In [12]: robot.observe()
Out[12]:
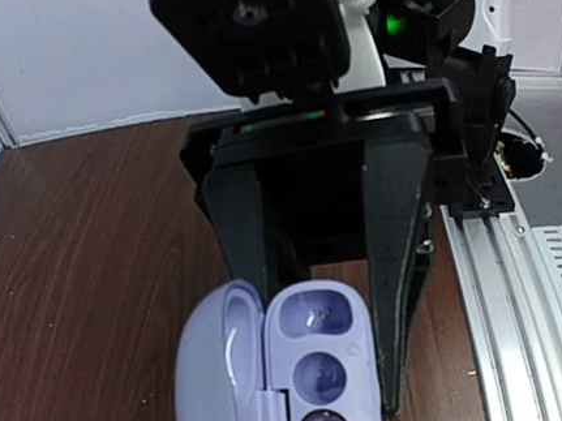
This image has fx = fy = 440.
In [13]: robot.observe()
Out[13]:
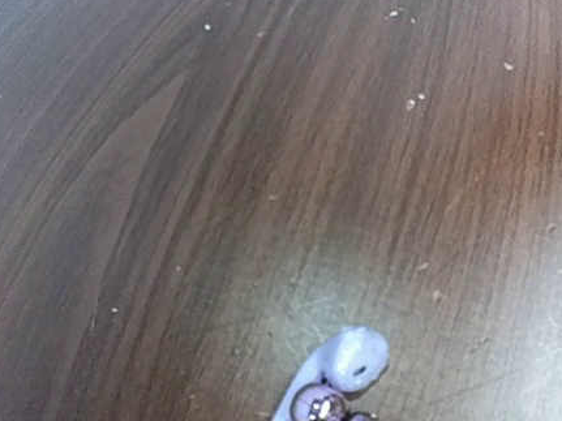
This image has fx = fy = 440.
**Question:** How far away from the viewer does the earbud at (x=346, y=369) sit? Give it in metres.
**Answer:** 0.090 metres.

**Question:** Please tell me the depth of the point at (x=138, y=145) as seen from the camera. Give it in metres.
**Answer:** 0.146 metres.

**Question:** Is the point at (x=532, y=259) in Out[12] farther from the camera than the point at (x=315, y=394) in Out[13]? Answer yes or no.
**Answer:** Yes.

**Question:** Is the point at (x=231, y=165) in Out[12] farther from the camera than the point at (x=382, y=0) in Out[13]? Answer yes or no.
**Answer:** No.

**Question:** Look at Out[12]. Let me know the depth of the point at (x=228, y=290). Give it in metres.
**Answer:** 0.096 metres.

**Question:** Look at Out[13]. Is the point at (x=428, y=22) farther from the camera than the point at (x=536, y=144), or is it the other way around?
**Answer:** The point at (x=428, y=22).

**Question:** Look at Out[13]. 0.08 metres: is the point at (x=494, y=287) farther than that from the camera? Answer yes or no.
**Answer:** Yes.

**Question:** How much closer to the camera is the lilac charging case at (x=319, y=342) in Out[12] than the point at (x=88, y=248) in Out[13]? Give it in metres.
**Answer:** 0.029 metres.

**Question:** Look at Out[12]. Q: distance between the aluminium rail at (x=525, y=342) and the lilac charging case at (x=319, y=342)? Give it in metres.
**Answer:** 0.298 metres.

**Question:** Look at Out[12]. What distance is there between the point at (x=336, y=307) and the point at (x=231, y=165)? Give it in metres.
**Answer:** 0.060 metres.

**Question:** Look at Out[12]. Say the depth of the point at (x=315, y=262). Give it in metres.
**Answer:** 0.180 metres.

